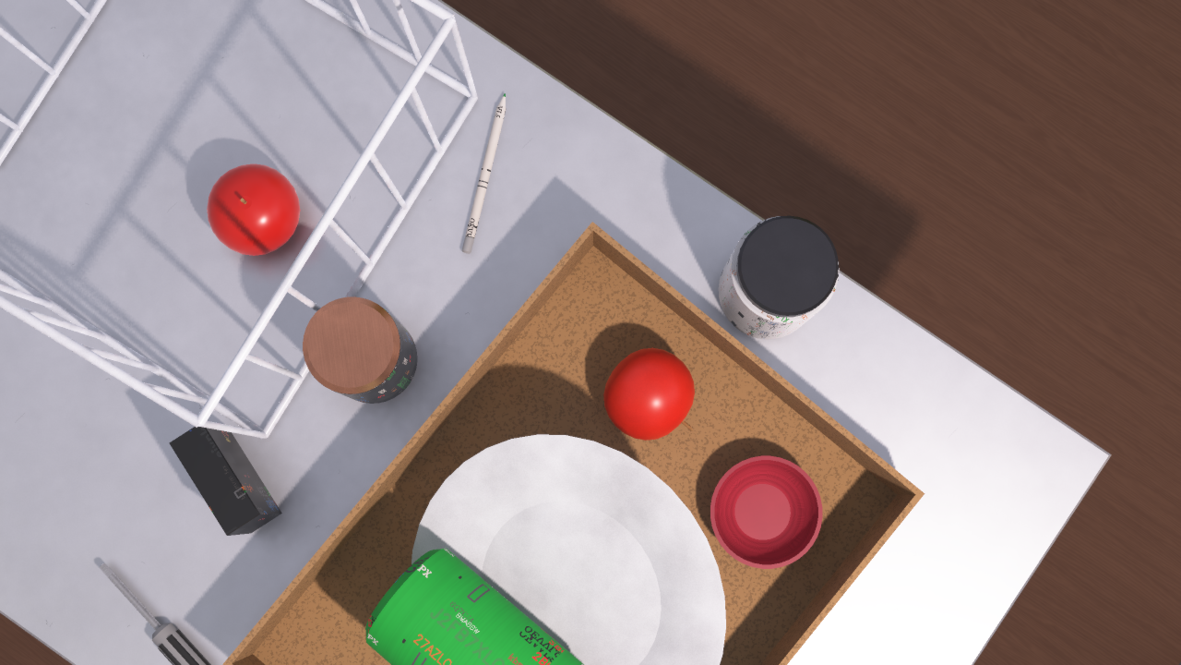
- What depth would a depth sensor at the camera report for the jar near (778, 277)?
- 112 cm.
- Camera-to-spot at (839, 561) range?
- 124 cm.
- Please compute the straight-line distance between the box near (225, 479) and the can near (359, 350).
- 13 cm.
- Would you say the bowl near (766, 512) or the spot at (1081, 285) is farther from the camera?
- The spot at (1081, 285).
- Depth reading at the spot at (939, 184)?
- 194 cm.
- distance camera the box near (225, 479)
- 117 cm.
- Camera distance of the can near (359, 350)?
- 114 cm.
